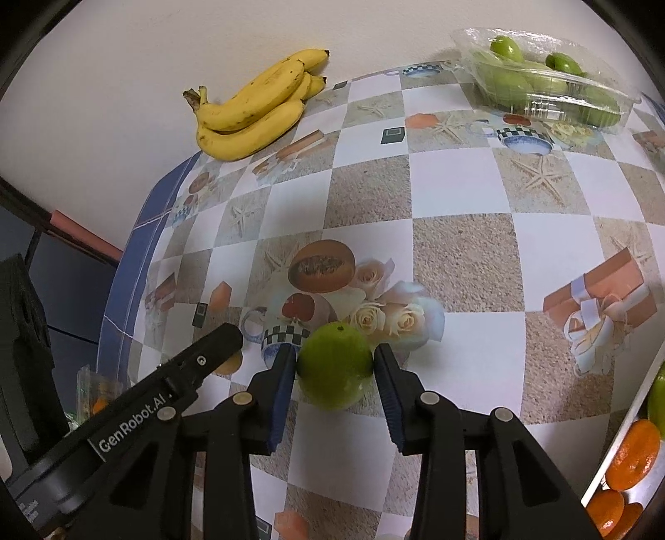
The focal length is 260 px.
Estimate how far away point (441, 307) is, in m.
0.13
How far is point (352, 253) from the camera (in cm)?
17.0
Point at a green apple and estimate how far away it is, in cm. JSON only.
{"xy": [336, 362], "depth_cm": 10.4}
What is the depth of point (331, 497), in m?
0.12
